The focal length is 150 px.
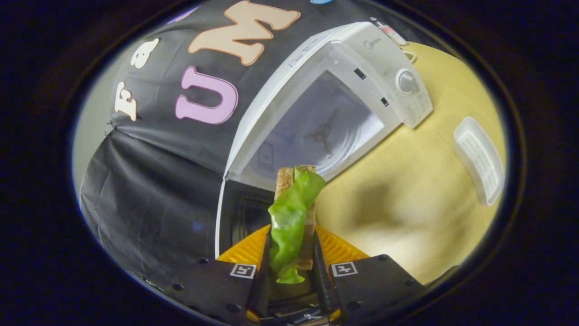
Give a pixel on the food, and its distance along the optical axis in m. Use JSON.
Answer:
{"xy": [292, 213], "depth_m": 0.107}

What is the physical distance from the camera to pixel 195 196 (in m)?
0.675

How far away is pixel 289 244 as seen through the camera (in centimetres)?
9.5

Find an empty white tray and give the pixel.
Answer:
(480,159)

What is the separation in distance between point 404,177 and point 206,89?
28.19 inches

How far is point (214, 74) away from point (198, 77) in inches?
2.88

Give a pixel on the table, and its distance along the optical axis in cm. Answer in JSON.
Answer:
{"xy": [407, 204], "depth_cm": 18.8}

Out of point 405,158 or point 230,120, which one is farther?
point 230,120

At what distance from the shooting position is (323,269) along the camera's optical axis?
6.3 cm

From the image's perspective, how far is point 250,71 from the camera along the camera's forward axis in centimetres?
41.8

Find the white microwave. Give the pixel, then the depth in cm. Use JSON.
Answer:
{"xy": [362, 73], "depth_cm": 14.8}

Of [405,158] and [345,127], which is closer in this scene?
[405,158]

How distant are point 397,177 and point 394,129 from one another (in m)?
0.128

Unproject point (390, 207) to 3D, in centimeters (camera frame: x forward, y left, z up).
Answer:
(21.8, -19.4, -8.8)

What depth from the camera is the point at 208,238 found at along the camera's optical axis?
0.786 meters

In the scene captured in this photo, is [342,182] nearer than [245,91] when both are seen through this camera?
Yes

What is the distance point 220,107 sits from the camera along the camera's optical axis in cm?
52.2

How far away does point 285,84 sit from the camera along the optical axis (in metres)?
0.171

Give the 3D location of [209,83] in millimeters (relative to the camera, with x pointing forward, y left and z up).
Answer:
(420, 320, 378)

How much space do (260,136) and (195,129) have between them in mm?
546

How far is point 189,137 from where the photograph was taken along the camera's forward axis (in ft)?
1.956
